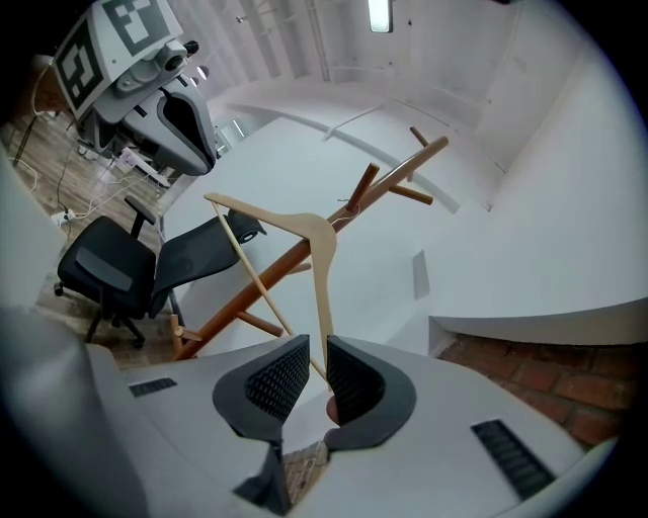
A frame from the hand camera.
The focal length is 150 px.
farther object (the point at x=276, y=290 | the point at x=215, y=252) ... The point at x=276, y=290
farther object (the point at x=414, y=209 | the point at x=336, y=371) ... The point at x=414, y=209
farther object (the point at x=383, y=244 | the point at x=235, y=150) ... The point at x=235, y=150
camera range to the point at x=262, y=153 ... 1248 mm
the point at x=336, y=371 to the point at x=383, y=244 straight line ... 814 mm
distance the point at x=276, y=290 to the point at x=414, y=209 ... 973 mm
